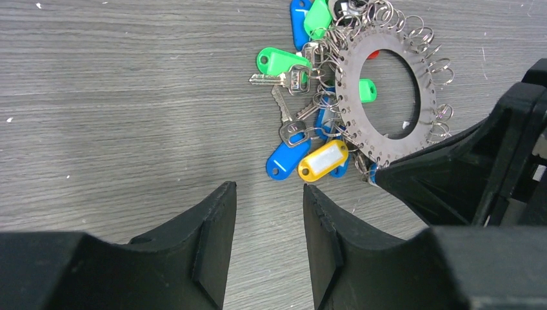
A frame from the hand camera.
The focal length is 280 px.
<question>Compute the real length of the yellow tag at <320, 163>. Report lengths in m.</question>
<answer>~0.049 metres</answer>
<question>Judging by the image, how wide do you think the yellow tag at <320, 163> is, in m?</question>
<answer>~0.021 metres</answer>
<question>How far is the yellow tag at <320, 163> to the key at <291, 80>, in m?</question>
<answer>~0.074 metres</answer>
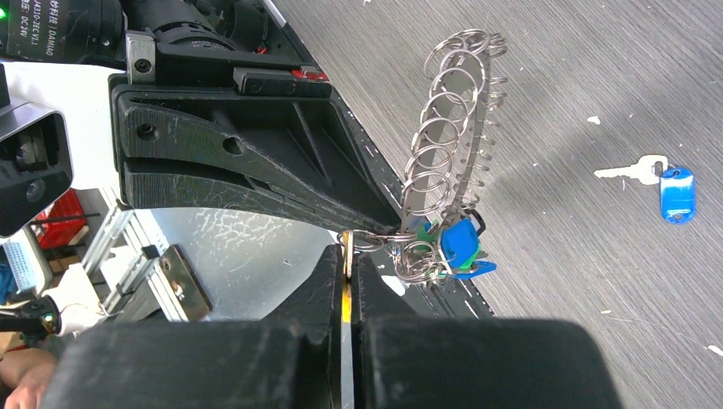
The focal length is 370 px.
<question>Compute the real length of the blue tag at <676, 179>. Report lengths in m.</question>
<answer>~0.049 metres</answer>
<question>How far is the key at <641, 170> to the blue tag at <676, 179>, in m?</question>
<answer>~0.025 metres</answer>
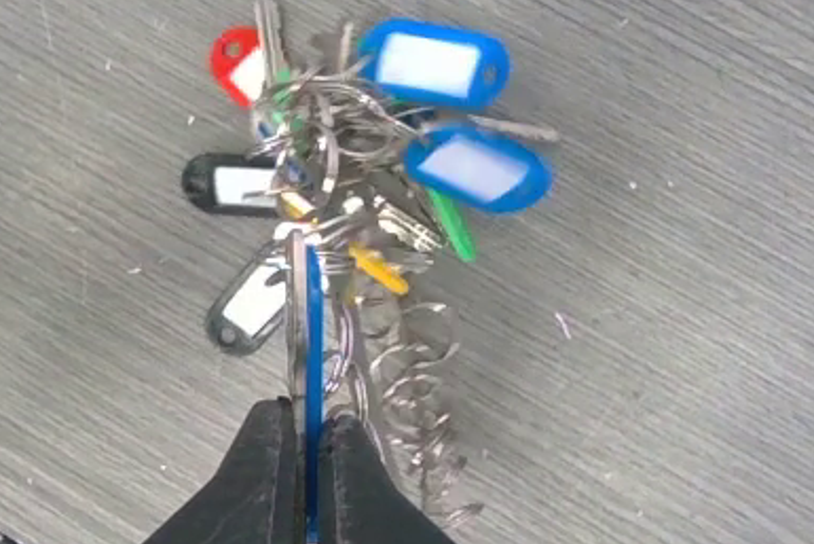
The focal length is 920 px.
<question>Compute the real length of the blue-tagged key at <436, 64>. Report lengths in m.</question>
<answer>~0.045 metres</answer>
